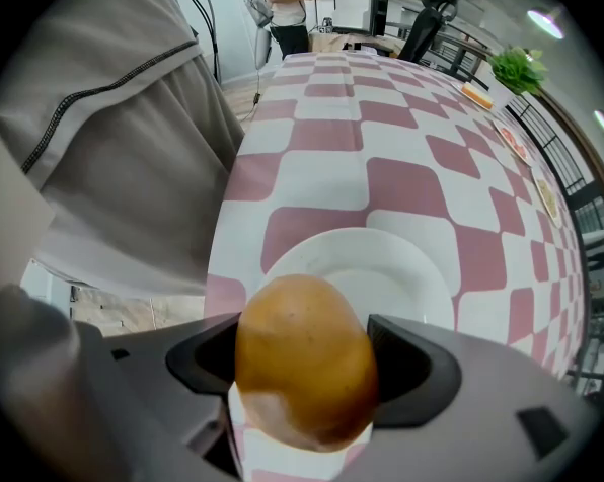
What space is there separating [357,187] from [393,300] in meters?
0.104

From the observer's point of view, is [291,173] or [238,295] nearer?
[238,295]

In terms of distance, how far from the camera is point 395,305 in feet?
0.340

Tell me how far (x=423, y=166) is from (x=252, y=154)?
0.198m

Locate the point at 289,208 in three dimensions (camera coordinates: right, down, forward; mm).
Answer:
(-12, -30, 139)

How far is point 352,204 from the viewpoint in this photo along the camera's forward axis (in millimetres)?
132

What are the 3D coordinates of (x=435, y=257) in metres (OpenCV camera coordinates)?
(0.117, 0.014, 0.108)

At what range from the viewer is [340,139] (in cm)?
15.7

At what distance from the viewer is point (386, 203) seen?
0.128 m

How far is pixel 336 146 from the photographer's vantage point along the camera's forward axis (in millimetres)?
154

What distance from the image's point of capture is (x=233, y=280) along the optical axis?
12.6 centimetres

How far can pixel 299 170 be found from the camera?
0.150 metres

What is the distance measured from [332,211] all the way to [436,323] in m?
0.131

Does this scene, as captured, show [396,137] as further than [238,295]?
Yes

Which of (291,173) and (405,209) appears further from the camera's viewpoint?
(291,173)

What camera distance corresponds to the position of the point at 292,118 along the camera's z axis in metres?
0.179

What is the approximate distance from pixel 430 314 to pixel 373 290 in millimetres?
55

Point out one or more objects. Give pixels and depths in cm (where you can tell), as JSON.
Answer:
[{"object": "white plate", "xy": [406, 266], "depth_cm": 10.7}, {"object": "food", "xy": [301, 331]}]
